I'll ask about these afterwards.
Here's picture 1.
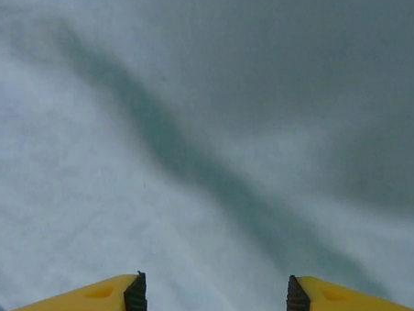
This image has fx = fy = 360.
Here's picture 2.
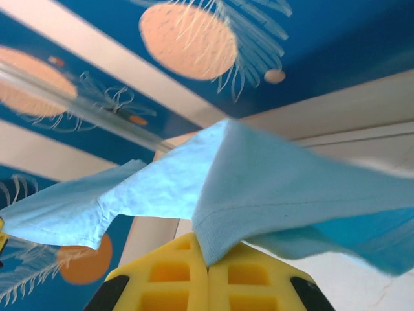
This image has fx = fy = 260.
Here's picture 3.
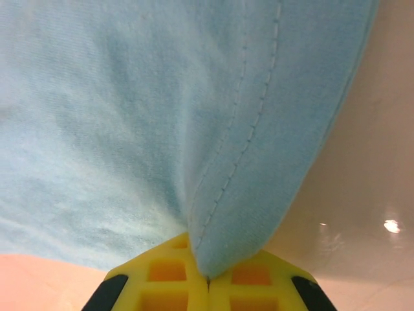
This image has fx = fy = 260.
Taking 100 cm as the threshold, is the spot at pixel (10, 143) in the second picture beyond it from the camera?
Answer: No
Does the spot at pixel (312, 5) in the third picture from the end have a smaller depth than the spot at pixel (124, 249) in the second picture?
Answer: Yes
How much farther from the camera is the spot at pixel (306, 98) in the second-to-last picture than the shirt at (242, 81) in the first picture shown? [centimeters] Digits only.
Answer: 37
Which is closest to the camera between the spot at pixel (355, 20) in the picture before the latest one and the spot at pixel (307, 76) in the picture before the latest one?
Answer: spot at pixel (355, 20) in the picture before the latest one
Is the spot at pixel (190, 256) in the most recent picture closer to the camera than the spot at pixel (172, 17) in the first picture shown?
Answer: Yes
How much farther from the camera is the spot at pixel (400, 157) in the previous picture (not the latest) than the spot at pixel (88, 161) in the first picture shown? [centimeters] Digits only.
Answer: 30
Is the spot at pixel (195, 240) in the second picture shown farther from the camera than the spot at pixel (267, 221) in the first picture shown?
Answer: No
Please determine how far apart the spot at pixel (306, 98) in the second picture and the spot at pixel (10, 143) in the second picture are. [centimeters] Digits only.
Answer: 76
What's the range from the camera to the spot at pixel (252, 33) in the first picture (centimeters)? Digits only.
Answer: 11
